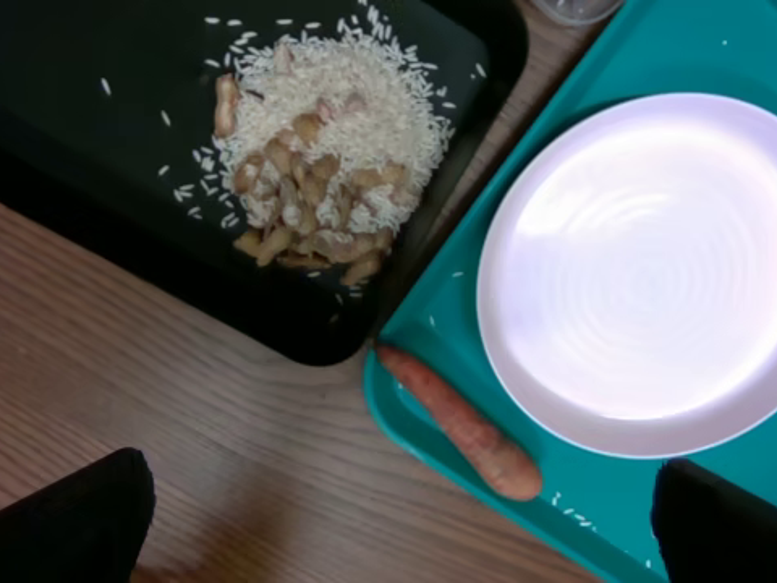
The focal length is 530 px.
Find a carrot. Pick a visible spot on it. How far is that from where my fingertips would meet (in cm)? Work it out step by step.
Where the fingertips would meet: pixel (399, 478), depth ≈ 9.5 cm
Carrot: pixel (462, 441), depth ≈ 27.7 cm
Ahead = object depth - fingertip depth = 27.7 - 9.5 = 18.2 cm
Right of the fingertips ≈ 3.1 cm
Down from the fingertips ≈ 4.5 cm
Total distance = √(ahead² + right² + down²) = √(18.2² + 3.1² + 4.5²) = 19.0 cm
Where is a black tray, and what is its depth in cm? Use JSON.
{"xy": [31, 97], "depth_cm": 26.0}
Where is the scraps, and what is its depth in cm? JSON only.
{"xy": [316, 154], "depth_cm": 25.1}
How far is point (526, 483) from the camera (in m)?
0.283
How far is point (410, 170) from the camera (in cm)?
26.2
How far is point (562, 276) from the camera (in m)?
0.277
